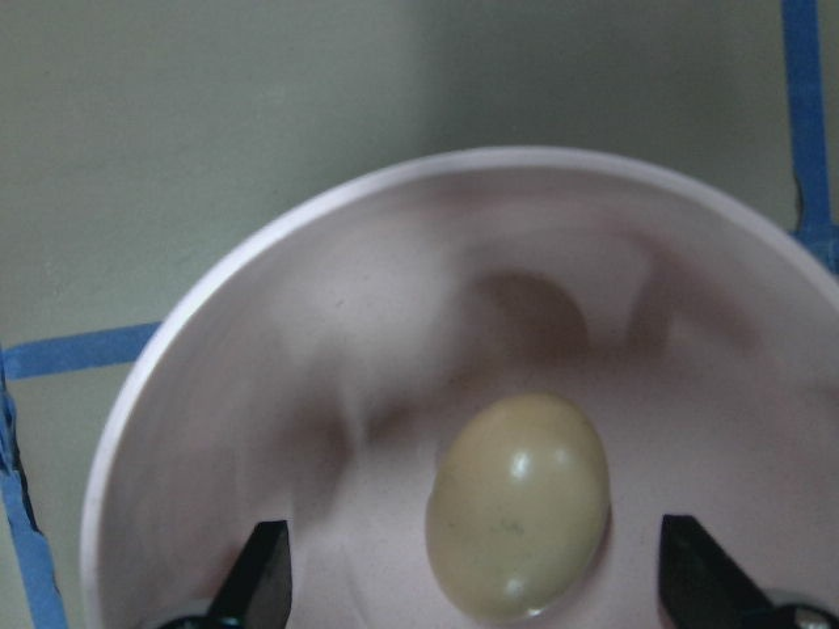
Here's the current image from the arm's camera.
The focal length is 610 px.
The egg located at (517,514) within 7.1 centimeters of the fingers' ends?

yes

